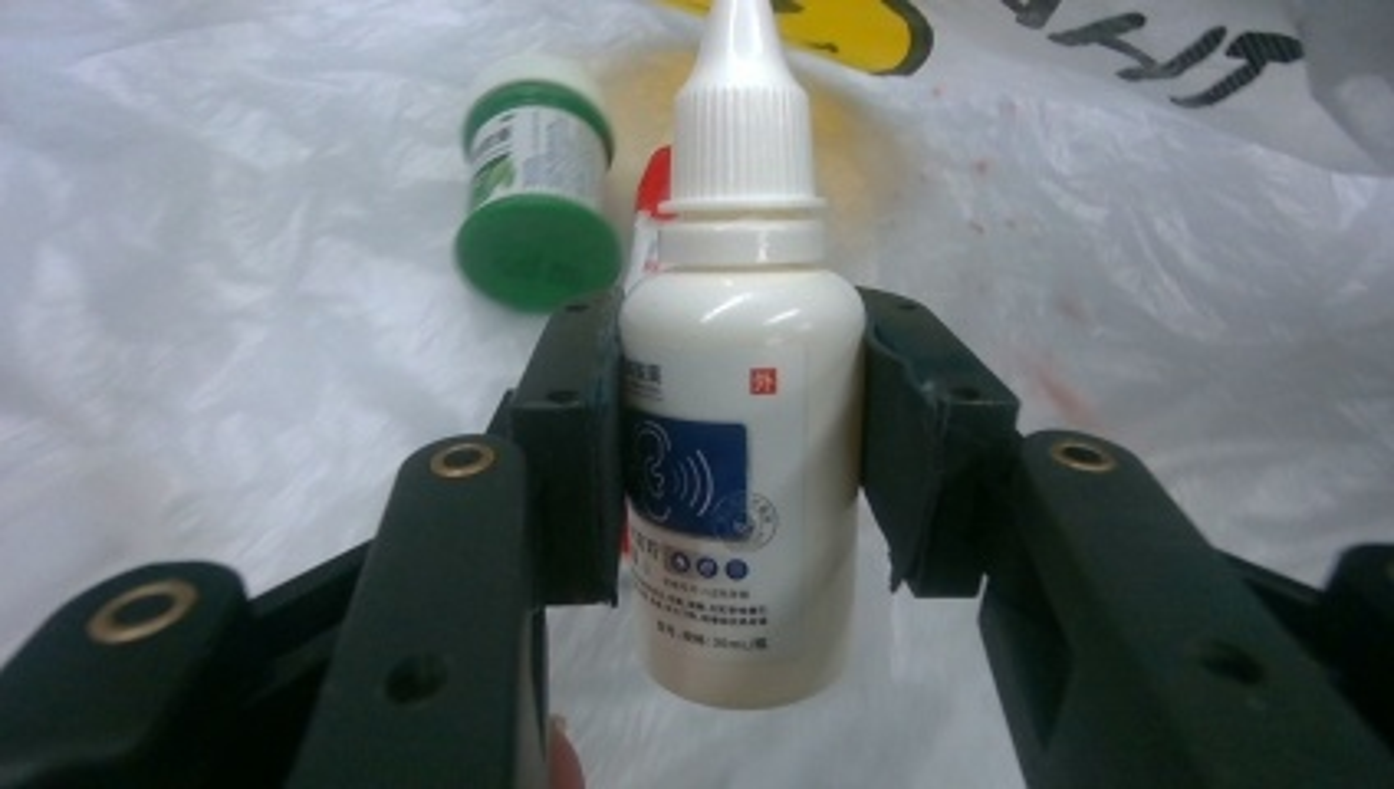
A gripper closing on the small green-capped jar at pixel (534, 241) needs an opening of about 1.2 inches.
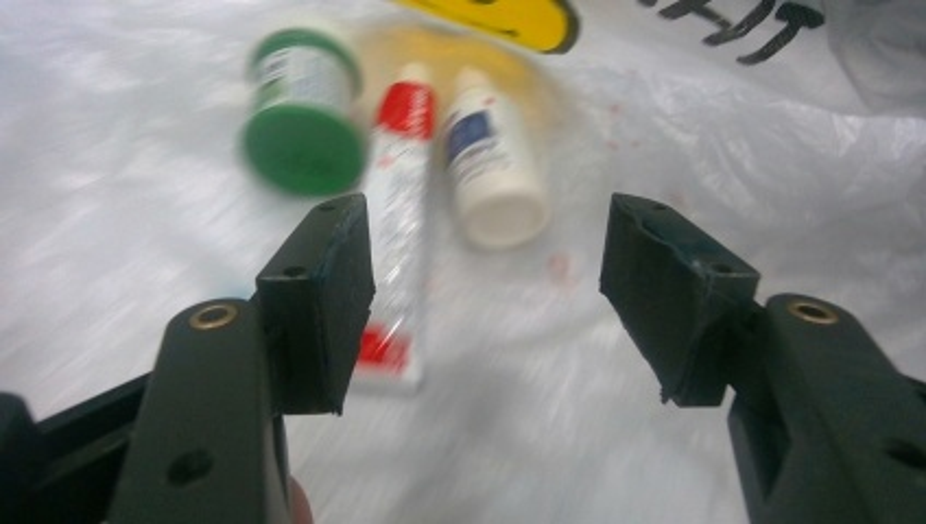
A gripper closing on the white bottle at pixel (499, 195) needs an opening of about 1.3 inches.
